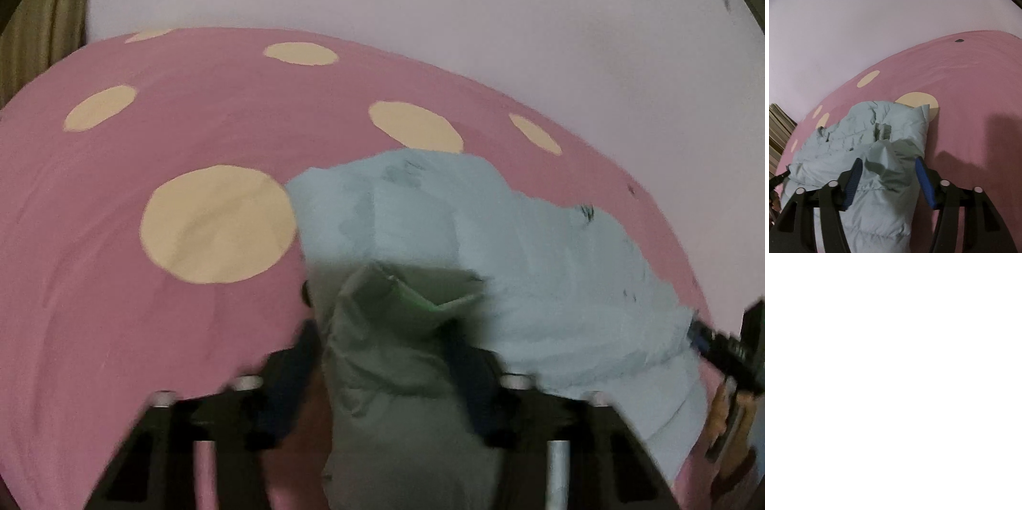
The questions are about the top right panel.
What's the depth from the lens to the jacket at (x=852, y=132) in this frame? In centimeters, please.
24.4 centimeters.
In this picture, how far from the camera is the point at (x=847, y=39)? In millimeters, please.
435 millimeters.
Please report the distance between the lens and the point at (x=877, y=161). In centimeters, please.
12.2 centimeters.
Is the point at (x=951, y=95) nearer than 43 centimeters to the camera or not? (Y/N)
Y.
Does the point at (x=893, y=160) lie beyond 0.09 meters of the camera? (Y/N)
Y.
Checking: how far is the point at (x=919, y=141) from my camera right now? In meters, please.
0.145 meters.
